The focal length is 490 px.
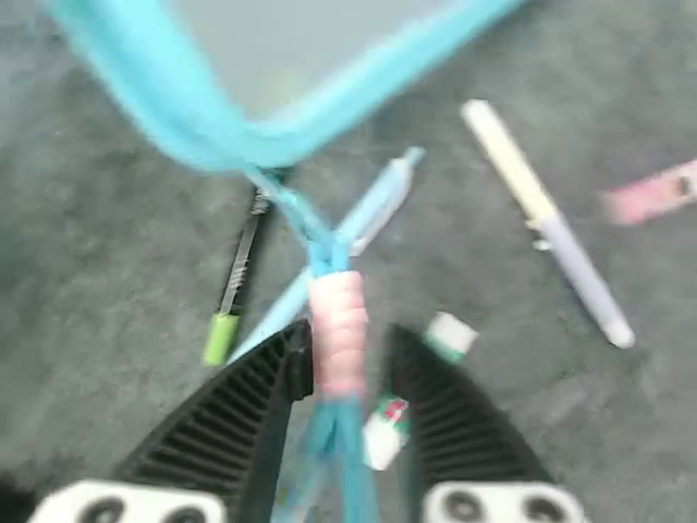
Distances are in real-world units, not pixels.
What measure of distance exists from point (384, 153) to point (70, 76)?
142mm

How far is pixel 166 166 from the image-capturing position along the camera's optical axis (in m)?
0.22

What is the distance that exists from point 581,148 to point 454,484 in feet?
0.69

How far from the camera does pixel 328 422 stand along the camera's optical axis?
12.4 centimetres

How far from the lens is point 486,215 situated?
0.791ft

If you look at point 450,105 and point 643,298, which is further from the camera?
point 643,298

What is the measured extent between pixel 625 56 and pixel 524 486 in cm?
23.4

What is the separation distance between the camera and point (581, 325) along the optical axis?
0.25m

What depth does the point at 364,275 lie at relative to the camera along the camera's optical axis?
23.8 centimetres

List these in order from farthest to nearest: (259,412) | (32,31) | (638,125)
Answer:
(638,125), (32,31), (259,412)

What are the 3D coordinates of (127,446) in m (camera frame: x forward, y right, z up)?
(0.239, -0.112, -0.089)

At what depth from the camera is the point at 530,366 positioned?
25.4 cm

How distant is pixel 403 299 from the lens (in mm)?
242

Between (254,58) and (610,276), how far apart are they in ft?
0.67

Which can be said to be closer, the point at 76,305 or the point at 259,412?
the point at 259,412

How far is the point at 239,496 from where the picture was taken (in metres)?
0.08

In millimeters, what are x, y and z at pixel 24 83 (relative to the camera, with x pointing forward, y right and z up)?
(212, -145, 77)

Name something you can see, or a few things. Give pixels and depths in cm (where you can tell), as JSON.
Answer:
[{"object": "pouch", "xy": [196, 121]}, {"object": "white-and-lavender pen", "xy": [543, 217], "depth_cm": 23.6}]
